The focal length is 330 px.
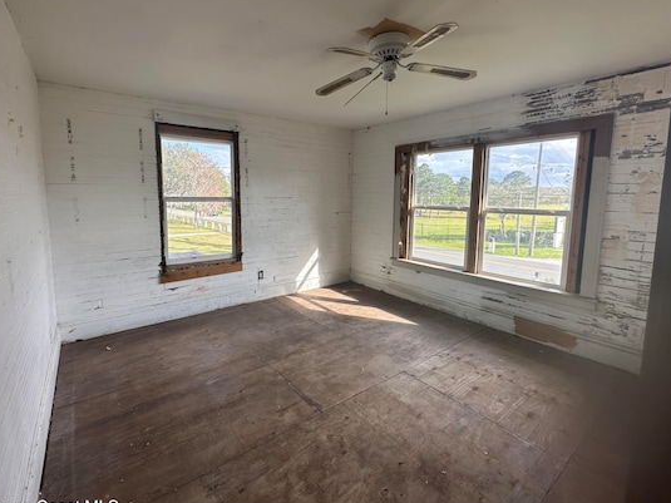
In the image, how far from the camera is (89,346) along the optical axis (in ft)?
10.7

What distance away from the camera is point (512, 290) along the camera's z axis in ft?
11.9

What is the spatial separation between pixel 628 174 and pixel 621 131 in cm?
38

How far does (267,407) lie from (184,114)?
10.6ft

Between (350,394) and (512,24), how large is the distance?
2729 mm

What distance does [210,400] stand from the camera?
247 centimetres

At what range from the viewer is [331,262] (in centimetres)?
551

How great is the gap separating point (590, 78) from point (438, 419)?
315cm

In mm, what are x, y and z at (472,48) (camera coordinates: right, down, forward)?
(974, -1457, 2313)

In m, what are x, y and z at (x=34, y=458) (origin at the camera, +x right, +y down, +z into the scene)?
(-1.55, 1.06, 1.73)

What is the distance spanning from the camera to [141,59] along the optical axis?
98.0 inches

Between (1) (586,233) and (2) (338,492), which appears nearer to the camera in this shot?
(2) (338,492)

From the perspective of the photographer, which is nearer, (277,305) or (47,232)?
(47,232)

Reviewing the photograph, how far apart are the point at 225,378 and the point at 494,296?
293 cm

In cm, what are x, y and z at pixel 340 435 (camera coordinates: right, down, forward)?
(3, 115, 216)

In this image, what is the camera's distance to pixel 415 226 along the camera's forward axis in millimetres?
4696

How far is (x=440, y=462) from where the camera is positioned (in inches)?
78.2

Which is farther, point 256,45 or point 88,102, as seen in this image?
point 88,102

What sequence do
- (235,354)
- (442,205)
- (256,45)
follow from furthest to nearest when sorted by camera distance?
(442,205), (235,354), (256,45)

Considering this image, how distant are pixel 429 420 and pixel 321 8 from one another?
8.72 feet

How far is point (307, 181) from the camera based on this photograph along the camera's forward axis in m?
4.93

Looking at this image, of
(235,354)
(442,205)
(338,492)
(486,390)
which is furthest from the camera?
(442,205)

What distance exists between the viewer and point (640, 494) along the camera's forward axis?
0.50 m
